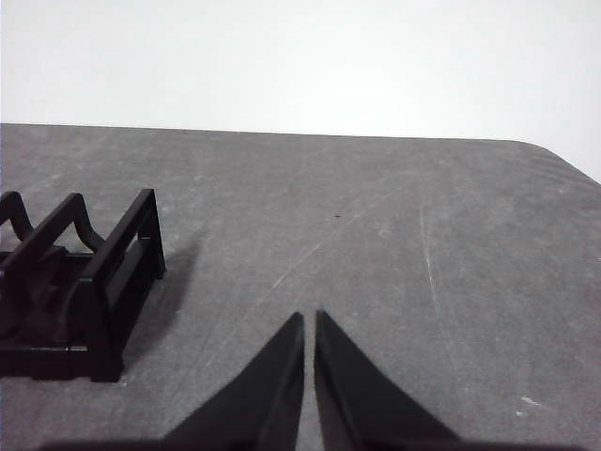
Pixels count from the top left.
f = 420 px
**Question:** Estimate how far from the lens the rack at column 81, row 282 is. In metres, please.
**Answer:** About 0.227 m from the camera.

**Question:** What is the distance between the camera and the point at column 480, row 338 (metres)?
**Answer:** That's 0.313 m.

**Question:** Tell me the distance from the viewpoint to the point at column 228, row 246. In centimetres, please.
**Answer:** 40.4 cm or so.

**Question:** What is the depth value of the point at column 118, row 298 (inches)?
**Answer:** Around 10.6 in.

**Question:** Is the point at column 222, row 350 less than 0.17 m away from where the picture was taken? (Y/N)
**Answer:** N

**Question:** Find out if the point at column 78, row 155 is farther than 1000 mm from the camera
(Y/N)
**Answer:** N

